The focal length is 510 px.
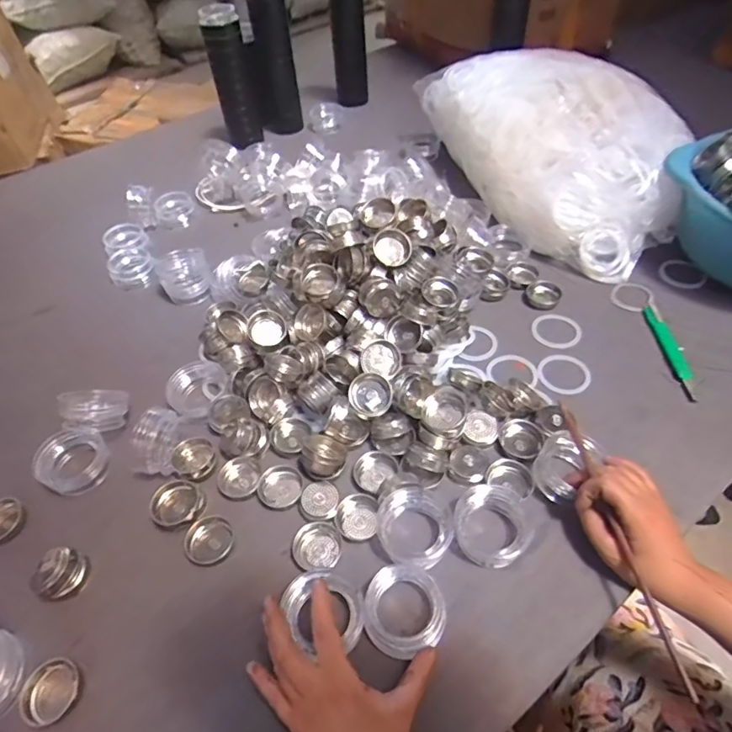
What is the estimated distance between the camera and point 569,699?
54.0 centimetres

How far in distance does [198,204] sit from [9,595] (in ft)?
2.080

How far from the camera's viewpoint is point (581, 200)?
679 millimetres

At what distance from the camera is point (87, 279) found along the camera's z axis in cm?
76.0

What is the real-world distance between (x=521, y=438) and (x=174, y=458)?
1.203 feet

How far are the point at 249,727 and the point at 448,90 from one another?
90.4 centimetres

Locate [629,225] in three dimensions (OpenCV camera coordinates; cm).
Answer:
(36.1, -19.3, 69.2)

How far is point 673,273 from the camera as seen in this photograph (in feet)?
2.278

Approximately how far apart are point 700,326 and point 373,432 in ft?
1.411

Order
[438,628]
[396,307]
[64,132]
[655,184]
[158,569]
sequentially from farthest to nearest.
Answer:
[64,132] → [655,184] → [396,307] → [158,569] → [438,628]

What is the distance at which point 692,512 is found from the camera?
0.491 meters

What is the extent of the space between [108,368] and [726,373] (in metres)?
0.747

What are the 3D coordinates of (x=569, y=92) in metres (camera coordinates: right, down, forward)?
(0.291, -0.391, 0.724)

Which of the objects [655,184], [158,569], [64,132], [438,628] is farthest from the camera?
[64,132]

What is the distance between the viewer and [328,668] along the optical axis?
365 mm

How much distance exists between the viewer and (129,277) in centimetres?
74.2

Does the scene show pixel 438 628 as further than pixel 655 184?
No

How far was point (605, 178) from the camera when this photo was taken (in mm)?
677

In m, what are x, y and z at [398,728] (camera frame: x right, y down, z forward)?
(0.022, 0.250, 0.349)

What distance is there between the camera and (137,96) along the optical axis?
83.72 inches

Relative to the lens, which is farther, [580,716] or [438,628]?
[580,716]

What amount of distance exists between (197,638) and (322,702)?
0.139 metres

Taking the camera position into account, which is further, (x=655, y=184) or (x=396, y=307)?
(x=655, y=184)
